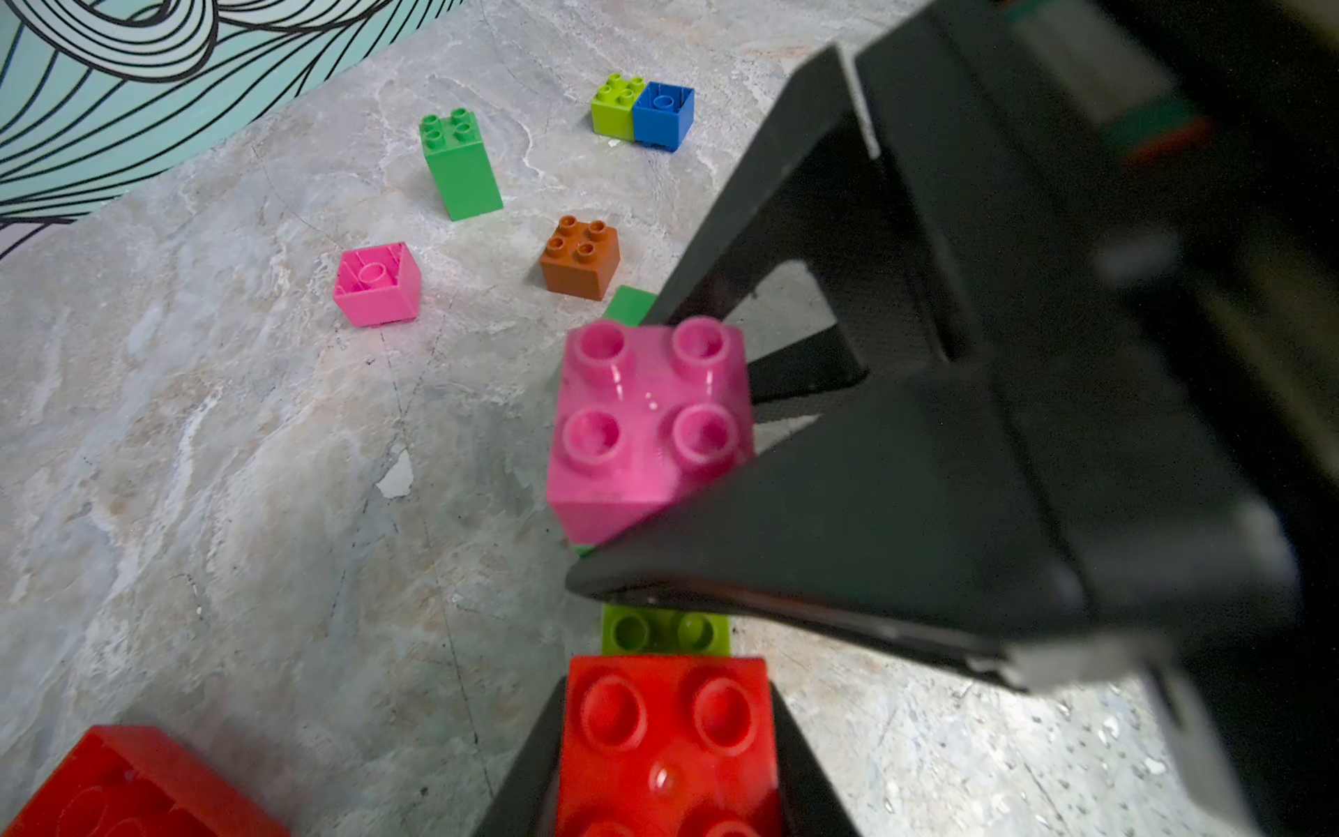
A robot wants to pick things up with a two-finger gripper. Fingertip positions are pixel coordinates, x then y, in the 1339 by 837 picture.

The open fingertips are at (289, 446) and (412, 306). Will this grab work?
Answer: No

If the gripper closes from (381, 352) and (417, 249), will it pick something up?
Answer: Yes

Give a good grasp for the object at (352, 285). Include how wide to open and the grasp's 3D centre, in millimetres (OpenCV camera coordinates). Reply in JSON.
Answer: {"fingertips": [[335, 367], [439, 243]], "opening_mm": 89, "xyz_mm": [-143, -63, 249]}

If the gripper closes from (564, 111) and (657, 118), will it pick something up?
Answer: No

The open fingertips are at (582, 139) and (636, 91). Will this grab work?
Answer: Yes

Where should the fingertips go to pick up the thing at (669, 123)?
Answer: [[584, 120], [703, 129]]

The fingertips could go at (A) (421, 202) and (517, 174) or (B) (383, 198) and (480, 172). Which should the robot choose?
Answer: A

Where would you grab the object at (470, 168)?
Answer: [[423, 190], [510, 166]]

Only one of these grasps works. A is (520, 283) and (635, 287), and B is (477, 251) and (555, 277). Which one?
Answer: A

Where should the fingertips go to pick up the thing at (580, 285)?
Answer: [[538, 257], [630, 276]]

